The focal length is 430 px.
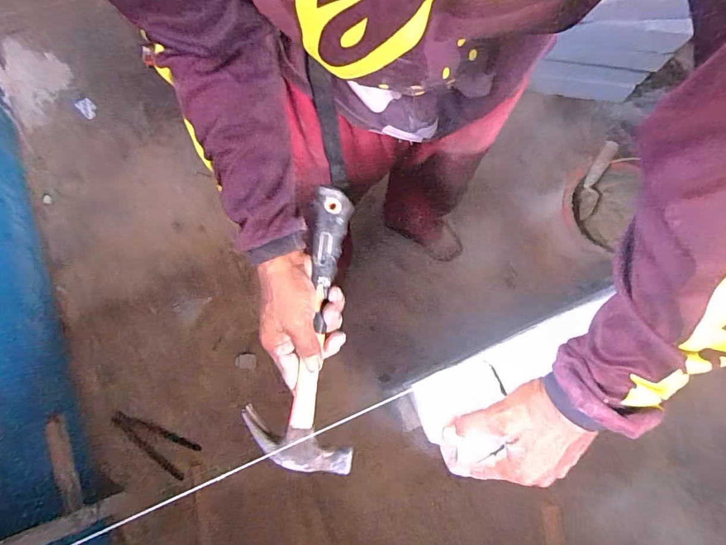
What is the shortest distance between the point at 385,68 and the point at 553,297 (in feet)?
3.555

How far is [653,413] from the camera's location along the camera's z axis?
1.047 feet

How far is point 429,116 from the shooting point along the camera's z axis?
0.448 metres

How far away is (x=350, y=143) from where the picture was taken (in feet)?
1.812

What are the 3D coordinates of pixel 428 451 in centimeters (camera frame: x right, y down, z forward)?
(18.6, 50.7, 120.8)

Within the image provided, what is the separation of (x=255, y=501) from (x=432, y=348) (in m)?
0.587

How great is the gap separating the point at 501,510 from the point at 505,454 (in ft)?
3.128

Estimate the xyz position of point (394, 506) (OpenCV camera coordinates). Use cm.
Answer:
(8.3, 62.2, 113.7)

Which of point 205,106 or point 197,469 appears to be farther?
point 197,469

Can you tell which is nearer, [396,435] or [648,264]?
[648,264]

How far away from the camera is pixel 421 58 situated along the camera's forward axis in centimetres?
30.0

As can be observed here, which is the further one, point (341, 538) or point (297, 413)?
point (341, 538)

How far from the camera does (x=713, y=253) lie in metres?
0.231

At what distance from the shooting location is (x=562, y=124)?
1.443 metres

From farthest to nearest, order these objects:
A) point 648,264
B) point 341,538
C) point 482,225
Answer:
point 482,225 → point 341,538 → point 648,264

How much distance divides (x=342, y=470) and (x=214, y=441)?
0.847m

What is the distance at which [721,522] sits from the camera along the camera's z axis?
3.926 ft

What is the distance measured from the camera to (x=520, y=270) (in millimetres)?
1272

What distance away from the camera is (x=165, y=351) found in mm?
1122

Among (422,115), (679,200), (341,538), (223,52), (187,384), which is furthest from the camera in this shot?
(187,384)

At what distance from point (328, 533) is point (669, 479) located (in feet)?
3.226

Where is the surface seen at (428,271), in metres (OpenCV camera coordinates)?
(0.192, -0.004, 1.251)

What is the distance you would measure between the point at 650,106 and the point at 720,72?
58.26 inches
